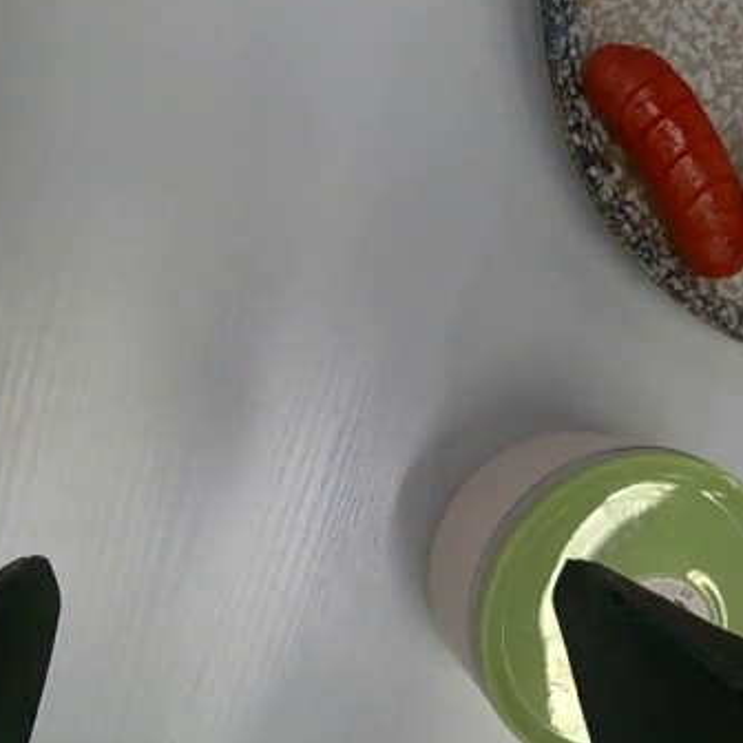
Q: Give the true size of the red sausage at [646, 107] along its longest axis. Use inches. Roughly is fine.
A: 4 in
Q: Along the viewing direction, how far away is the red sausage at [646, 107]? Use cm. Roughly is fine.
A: 30 cm
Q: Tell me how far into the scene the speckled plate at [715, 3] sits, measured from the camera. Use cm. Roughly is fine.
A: 32 cm
